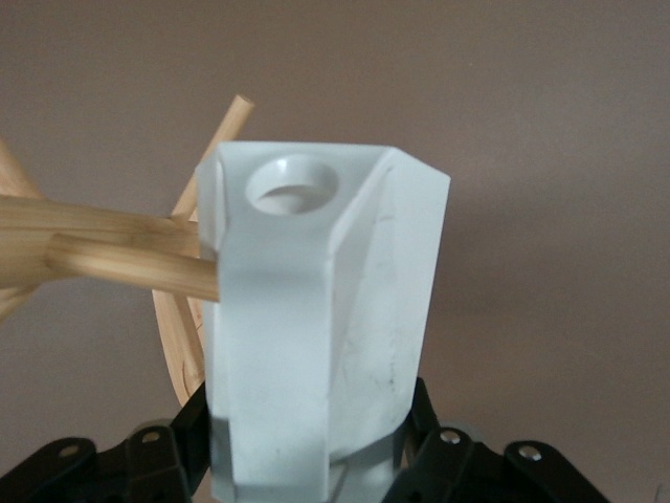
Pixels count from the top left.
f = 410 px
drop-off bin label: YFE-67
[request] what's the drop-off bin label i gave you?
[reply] the drop-off bin label is YFE-67.
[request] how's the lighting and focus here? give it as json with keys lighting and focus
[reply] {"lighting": "dim and uneven", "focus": "slightly soft"}
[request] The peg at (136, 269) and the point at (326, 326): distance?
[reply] approximately 4.8 centimetres
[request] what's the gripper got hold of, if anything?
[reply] a white angular object
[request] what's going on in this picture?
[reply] a white, angular object with a round hole in its top sits between two black gripper fingers, next to a light wooden stand with pegs, against a plain brownish-grey background.
